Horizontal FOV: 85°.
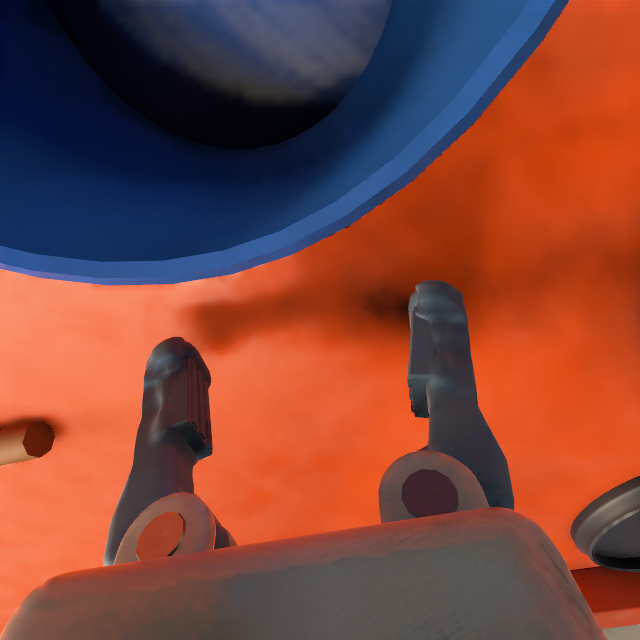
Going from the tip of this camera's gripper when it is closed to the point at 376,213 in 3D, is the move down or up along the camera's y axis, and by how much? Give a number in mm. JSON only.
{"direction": "up", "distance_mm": 40}

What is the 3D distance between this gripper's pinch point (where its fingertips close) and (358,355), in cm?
3.5

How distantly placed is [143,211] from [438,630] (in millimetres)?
62

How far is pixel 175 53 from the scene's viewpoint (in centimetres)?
8.6

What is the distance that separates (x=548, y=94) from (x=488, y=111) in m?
0.016

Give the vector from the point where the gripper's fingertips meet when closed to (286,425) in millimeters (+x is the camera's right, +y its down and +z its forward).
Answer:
(-11, 47, 48)

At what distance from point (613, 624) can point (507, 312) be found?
1.056 feet

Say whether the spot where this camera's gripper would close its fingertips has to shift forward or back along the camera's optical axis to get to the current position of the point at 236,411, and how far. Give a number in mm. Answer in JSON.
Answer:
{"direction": "forward", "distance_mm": 41}

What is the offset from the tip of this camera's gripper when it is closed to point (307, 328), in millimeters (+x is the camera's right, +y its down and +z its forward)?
(1, -1, 16)

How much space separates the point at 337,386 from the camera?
157 mm

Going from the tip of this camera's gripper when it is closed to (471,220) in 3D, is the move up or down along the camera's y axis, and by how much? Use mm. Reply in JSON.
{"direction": "up", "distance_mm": 38}

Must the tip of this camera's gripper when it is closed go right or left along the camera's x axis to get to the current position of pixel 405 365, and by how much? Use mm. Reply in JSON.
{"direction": "right", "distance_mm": 43}

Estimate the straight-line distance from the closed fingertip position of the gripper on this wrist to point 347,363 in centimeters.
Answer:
3.5

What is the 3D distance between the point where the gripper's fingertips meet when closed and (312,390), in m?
0.045

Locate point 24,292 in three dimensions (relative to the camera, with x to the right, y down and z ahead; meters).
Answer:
(-0.106, -0.010, 0.125)

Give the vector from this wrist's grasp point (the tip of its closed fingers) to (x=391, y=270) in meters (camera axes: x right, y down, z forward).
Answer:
(0.032, -0.023, 0.003)

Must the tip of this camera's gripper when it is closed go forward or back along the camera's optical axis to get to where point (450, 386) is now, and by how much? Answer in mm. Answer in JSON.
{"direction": "back", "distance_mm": 43}

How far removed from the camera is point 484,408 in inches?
6.68

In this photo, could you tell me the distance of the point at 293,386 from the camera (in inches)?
6.16

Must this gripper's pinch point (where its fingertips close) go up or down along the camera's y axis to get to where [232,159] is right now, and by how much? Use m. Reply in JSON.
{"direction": "up", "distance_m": 0.044}
